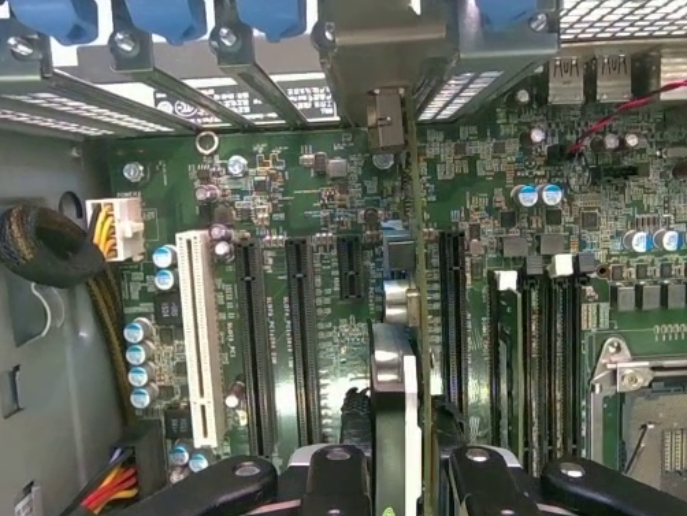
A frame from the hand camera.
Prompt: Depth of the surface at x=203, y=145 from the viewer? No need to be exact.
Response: I'd estimate 22 centimeters.

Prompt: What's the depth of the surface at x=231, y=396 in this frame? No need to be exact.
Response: Maybe 22 centimeters.

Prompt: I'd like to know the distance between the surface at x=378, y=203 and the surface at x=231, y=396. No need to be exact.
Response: Around 10 centimeters.

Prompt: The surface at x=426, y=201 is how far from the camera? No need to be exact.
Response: It's about 22 centimeters away.

